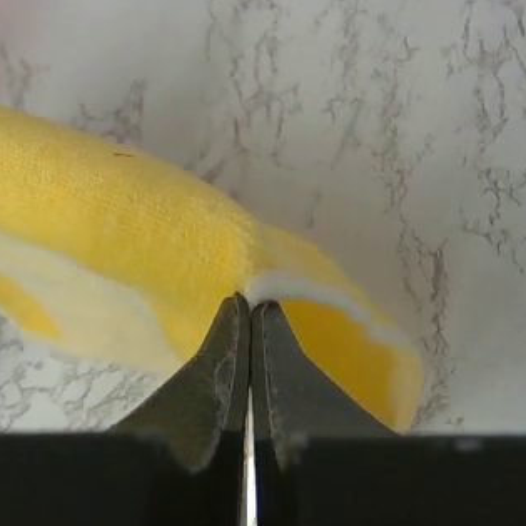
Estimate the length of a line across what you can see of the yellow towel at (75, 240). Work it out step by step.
Real span ≈ 7.0 cm
Endpoints: (44, 340), (107, 142)
Span in pixels = √((107 − 44)² + (340 − 142)²) = 208 px
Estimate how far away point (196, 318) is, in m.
0.174
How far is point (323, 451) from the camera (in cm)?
3.5
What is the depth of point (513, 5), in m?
0.353
